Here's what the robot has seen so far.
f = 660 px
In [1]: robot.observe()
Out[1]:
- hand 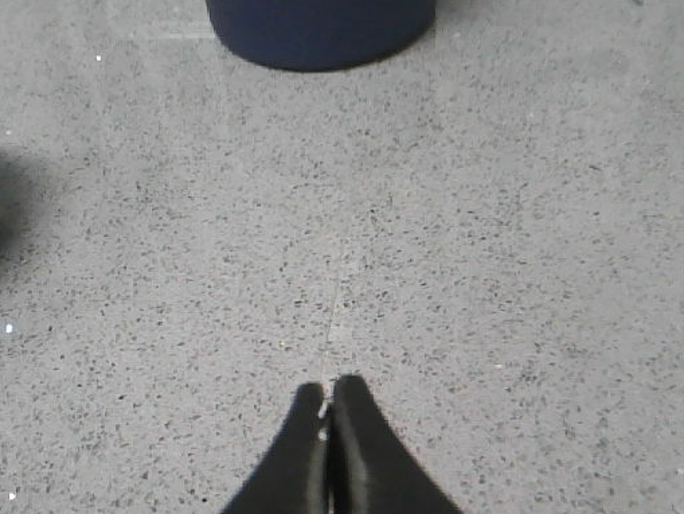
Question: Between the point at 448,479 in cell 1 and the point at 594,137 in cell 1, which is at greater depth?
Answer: The point at 594,137 in cell 1.

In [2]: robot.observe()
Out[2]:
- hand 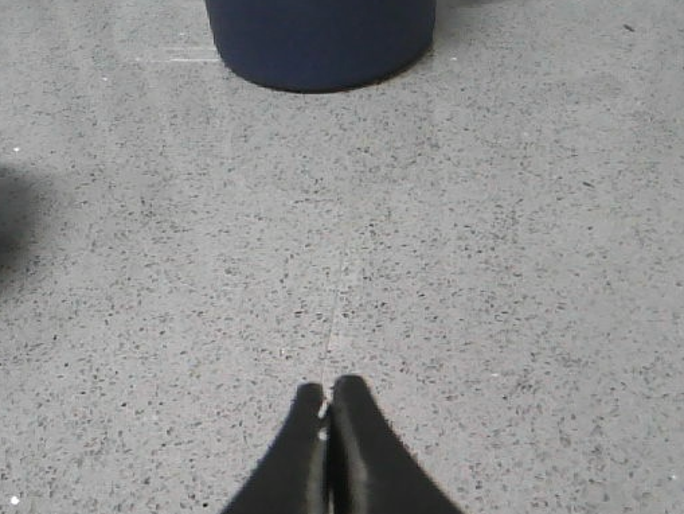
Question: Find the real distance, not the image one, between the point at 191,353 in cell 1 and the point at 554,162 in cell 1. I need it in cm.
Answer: Approximately 20.9 cm.

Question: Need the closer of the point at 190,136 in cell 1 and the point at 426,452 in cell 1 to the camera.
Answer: The point at 426,452 in cell 1.

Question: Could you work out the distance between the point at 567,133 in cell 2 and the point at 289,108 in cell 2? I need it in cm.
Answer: Approximately 16.9 cm.

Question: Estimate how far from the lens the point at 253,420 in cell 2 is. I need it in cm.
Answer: Approximately 26.8 cm.

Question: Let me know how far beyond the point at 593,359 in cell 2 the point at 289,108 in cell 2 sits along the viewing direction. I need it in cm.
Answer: Approximately 14.2 cm.

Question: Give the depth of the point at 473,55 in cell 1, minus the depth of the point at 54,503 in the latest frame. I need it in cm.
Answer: 17.1 cm.

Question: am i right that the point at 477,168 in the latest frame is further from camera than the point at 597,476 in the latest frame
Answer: Yes.

